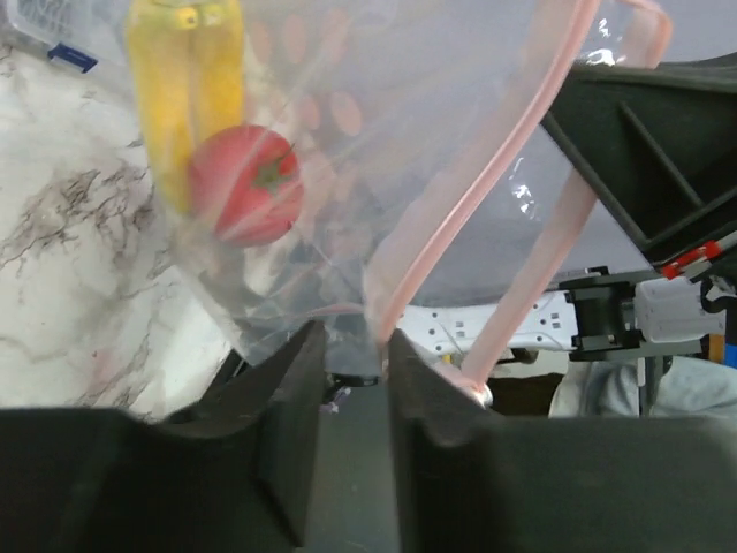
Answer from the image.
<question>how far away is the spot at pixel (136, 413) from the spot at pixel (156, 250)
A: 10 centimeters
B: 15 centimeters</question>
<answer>B: 15 centimeters</answer>
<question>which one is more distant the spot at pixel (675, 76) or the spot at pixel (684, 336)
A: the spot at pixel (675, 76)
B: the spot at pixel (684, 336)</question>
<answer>B: the spot at pixel (684, 336)</answer>
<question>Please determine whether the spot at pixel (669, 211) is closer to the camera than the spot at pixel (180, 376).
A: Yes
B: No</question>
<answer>A: Yes</answer>
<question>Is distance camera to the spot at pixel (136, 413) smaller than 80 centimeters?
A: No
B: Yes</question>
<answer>B: Yes</answer>
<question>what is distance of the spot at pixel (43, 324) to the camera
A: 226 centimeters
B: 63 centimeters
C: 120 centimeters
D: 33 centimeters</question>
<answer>D: 33 centimeters</answer>
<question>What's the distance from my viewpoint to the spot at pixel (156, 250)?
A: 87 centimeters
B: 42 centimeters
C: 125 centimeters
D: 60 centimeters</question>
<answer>B: 42 centimeters</answer>
